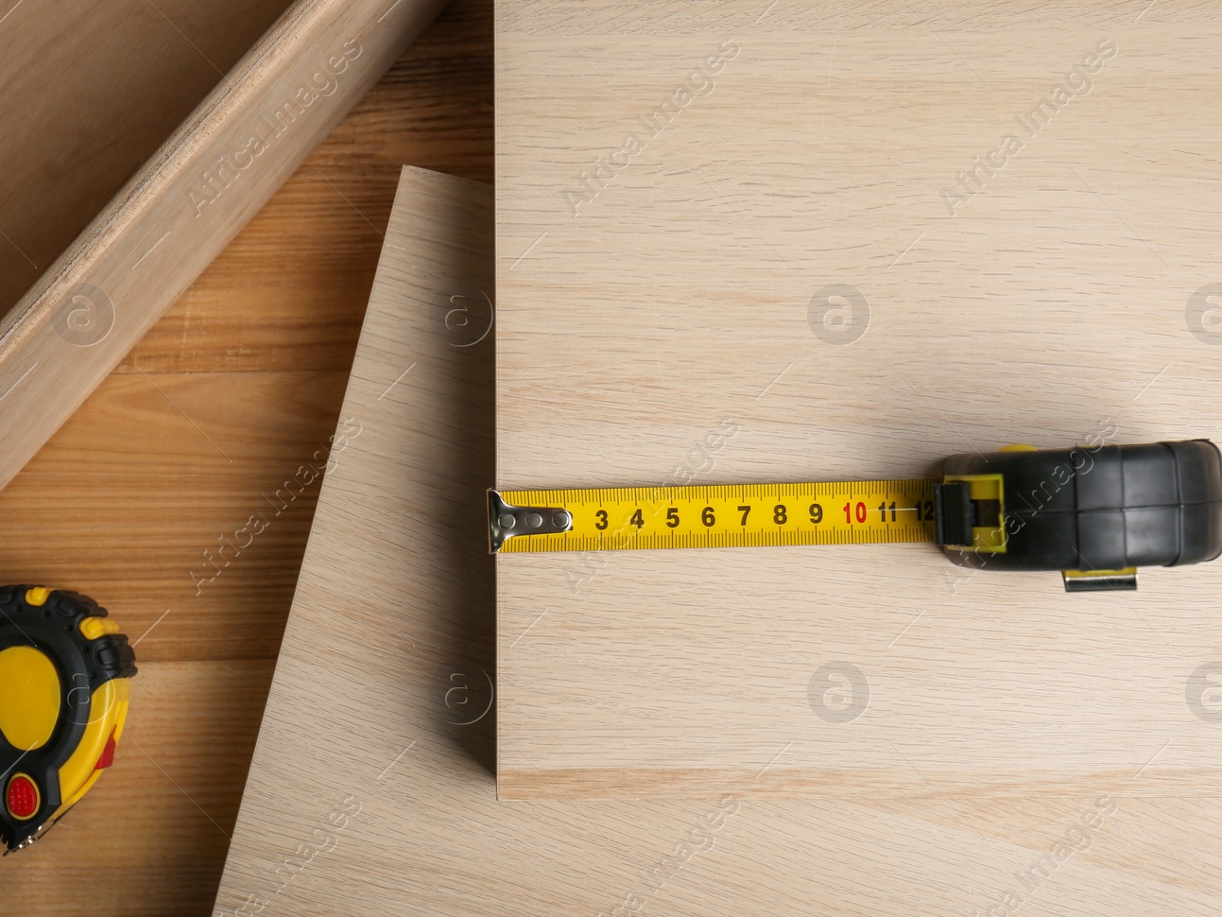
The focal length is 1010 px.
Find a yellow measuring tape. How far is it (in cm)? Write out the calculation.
Location: (713, 516)
Edges: (491, 522), (934, 507)
Apparent span = sqrt((934 - 491)**2 + (522 - 507)**2) = 443 px
Physical span ~ 12.4 cm
Distance = focal length * physical span / apparent span = 1010 * 12.4 / 443 = 28.3 cm
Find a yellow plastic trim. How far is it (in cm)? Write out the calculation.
Location: (94, 741)
Edges: (55, 819), (123, 680)
Apparent span = sqrt((123 - 55)**2 + (819 - 680)**2) = 155 px
Physical span ~ 4.7 cm
Distance = focal length * physical span / apparent span = 1010 * 4.7 / 155 = 30.6 cm
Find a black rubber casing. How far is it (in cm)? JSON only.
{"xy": [1104, 507], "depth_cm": 25.2}
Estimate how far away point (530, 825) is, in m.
0.301
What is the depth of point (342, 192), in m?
0.336
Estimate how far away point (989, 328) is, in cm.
29.1
